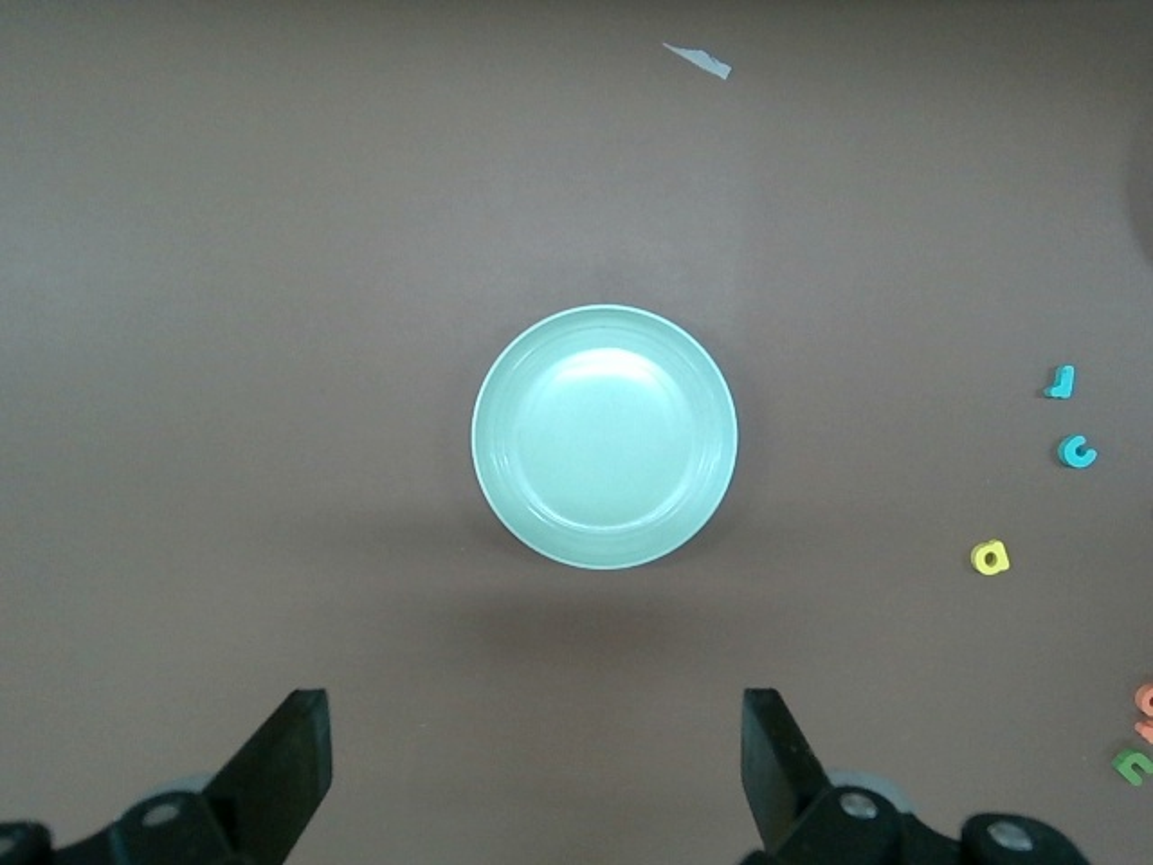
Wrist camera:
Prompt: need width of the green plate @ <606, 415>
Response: 19.7 centimeters

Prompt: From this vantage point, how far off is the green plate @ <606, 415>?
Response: 53.9 centimeters

